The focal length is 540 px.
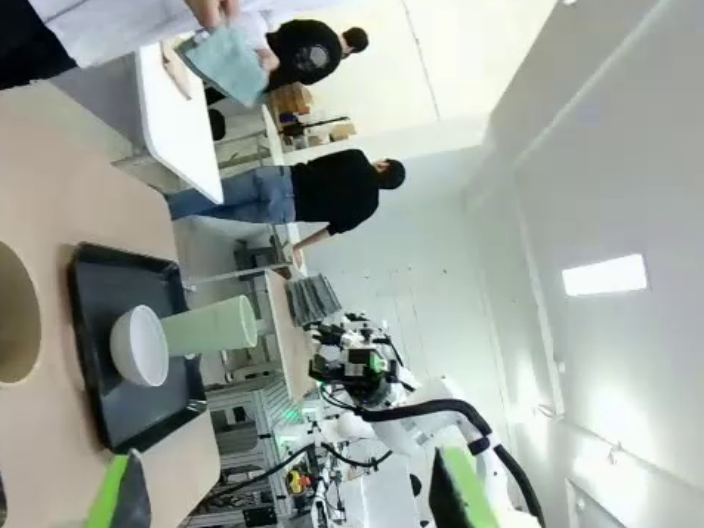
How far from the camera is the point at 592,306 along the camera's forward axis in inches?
140.79

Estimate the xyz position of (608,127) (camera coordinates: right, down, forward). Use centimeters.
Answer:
(164.9, -89.4, 312.7)

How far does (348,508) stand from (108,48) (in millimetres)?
2525

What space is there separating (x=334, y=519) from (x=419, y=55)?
3.708m

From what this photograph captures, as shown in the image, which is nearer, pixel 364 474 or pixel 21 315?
pixel 21 315

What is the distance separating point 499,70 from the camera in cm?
458.1

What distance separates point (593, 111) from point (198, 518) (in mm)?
3478

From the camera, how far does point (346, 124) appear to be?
195.29 inches

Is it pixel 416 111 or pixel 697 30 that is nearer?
pixel 697 30

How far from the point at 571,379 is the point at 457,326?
1702mm

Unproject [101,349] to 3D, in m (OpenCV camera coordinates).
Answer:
(-0.335, 0.111, 0.658)

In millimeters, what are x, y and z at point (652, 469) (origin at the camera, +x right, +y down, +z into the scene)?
(1807, 1181, 2682)

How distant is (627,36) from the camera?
2673 mm

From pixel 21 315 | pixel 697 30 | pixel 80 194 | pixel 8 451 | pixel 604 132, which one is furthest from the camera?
pixel 604 132

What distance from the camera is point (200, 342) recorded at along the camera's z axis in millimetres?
835

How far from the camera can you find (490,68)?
4.575 metres

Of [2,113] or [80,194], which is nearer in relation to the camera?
[2,113]

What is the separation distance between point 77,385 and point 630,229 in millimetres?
3191

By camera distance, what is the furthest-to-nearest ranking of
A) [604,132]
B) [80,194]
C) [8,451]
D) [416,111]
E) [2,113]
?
[416,111]
[604,132]
[80,194]
[2,113]
[8,451]

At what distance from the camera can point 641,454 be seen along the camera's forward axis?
284.7 centimetres

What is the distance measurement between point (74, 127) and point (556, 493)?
4.657 m

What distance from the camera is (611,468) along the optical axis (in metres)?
3.221

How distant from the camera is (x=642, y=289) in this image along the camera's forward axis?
9.437 ft
